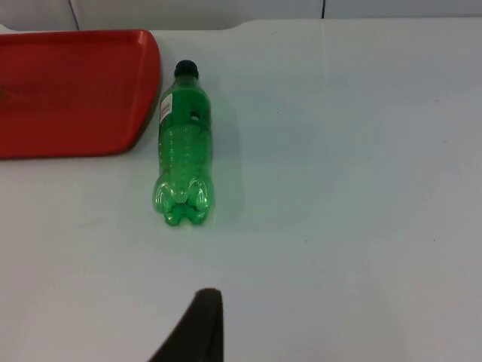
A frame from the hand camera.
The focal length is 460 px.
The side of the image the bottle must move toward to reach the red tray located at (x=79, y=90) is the left.
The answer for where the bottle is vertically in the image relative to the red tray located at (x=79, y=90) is down.
